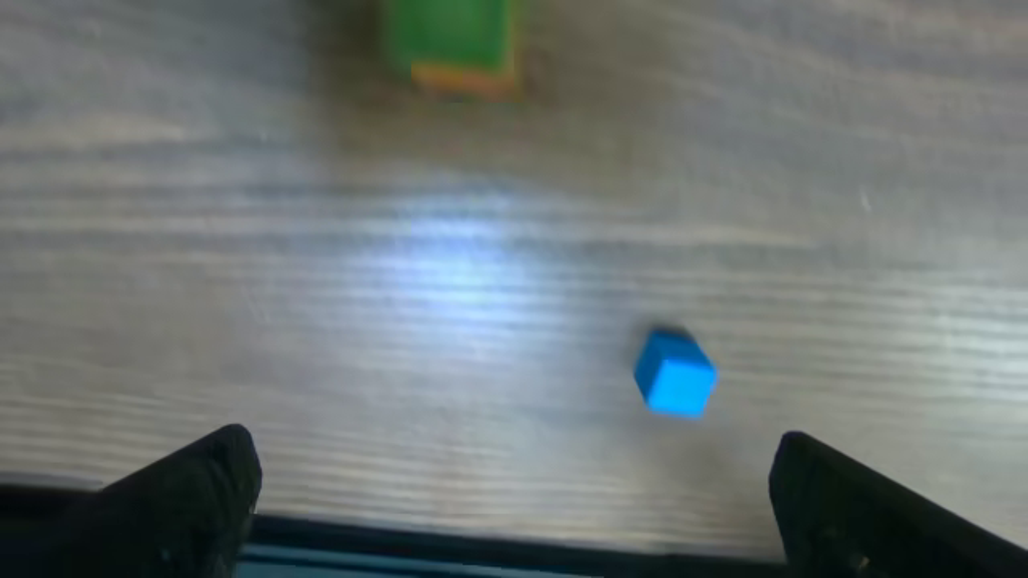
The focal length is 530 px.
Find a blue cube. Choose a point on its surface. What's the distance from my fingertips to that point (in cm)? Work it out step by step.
Where the fingertips would meet: pixel (513, 456), depth ≈ 9.9 cm
Blue cube: pixel (677, 374), depth ≈ 23.3 cm
Ahead = object depth - fingertip depth = 23.3 - 9.9 = 13.4 cm
Right of the fingertips ≈ 7.3 cm
Down from the fingertips ≈ 0.5 cm
Straight-line distance = √(ahead² + right² + down²) = √(13.4² + 7.3² + 0.5²) = 15.3 cm
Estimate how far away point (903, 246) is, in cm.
24.4
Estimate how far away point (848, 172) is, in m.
0.228
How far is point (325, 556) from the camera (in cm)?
28.6
